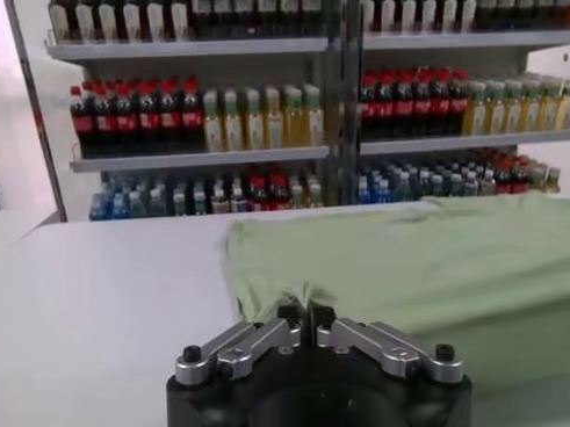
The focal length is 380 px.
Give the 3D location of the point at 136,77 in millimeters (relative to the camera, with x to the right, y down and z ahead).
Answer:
(-590, -540, 1516)

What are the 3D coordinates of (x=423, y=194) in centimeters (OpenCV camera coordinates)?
(53.4, -7.3, 148.3)

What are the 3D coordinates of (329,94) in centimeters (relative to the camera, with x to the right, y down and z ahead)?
(15.0, -40.5, 131.2)

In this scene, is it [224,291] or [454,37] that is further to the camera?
[454,37]

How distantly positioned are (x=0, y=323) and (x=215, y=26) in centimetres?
116.5

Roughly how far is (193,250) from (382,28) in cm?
118.0

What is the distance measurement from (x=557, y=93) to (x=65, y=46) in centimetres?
172.4

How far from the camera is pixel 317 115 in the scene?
53.08 inches

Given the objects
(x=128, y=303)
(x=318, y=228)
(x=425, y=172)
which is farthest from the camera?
(x=425, y=172)

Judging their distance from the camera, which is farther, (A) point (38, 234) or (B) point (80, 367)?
(A) point (38, 234)

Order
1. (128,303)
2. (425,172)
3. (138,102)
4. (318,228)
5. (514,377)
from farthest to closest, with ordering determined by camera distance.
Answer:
(425,172), (138,102), (318,228), (128,303), (514,377)

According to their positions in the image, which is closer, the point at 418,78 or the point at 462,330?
the point at 462,330

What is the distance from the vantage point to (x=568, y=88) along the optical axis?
143.4 cm

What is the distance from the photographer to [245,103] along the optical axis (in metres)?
1.347

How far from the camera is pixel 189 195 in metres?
1.492

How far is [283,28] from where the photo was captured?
1296mm

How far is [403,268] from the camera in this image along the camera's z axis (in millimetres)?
396

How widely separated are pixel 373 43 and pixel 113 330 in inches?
48.78

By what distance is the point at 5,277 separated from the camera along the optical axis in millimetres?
420

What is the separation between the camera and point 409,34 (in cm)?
132.3

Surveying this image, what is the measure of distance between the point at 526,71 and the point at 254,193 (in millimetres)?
1348

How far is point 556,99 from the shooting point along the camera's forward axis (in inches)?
56.63

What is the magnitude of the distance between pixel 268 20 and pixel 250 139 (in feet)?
1.297
